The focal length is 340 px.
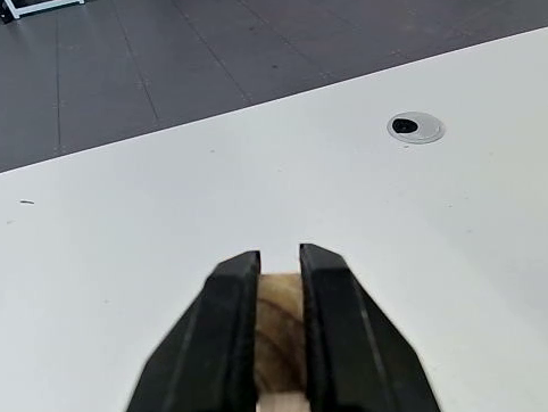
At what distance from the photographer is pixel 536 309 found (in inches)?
9.60

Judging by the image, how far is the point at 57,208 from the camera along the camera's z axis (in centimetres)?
34.8

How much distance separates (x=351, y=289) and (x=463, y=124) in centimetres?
40.6

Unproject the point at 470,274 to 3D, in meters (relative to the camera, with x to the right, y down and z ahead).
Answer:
(0.152, 0.054, 0.268)

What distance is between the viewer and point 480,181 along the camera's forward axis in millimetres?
342

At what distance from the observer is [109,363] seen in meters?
0.230

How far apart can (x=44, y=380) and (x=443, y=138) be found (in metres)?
0.431

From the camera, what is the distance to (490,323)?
238 mm

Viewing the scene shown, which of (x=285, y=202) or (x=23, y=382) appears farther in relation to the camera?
(x=285, y=202)

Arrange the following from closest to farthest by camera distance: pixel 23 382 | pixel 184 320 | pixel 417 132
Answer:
pixel 184 320
pixel 23 382
pixel 417 132

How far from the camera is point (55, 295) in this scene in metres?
0.274

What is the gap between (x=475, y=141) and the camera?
0.386 meters

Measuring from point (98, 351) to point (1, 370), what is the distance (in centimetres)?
6.9

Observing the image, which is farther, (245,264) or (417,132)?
(417,132)

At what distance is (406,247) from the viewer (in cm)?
29.0

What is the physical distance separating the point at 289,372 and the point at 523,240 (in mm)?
295

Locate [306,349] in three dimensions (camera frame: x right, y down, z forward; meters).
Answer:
(0.007, 0.032, 0.073)

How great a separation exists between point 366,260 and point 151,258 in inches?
7.28

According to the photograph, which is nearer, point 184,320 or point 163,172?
point 184,320

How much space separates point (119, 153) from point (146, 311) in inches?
8.86

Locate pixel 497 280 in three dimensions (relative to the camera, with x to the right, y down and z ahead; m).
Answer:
(0.170, 0.057, 0.263)

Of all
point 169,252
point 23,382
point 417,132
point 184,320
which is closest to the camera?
point 184,320

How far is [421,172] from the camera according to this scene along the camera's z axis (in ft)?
1.169
